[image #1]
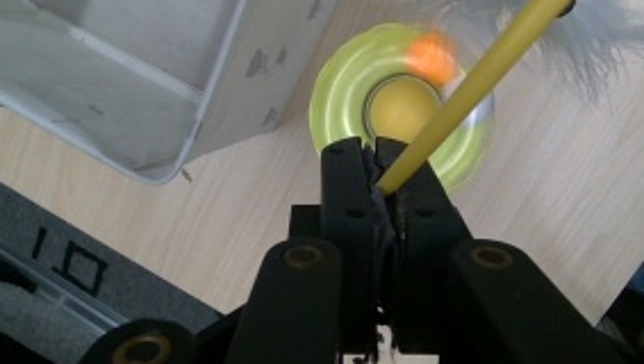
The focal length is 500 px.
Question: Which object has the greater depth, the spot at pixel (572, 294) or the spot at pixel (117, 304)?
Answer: The spot at pixel (117, 304).

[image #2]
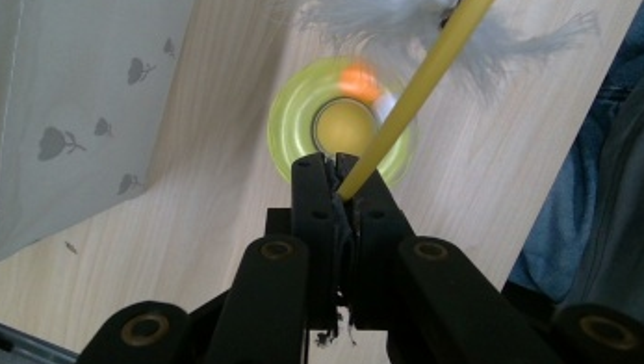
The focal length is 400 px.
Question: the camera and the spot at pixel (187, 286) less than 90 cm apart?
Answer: Yes.

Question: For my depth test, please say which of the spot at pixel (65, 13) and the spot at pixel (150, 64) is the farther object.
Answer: The spot at pixel (150, 64).

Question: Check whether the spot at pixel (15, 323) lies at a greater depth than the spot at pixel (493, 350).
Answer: Yes.

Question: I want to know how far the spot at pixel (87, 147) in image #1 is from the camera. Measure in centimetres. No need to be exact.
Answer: 26 cm.

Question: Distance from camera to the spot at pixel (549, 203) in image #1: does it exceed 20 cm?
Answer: Yes.

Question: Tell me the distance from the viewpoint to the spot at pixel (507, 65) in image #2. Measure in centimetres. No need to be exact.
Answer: 31 cm.

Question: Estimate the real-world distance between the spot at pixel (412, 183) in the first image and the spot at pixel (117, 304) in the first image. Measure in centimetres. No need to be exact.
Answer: 134 cm.

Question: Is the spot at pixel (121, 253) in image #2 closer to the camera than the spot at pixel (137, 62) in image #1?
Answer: Yes.

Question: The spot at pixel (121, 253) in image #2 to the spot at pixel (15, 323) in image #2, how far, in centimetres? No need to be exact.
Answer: 15 cm.

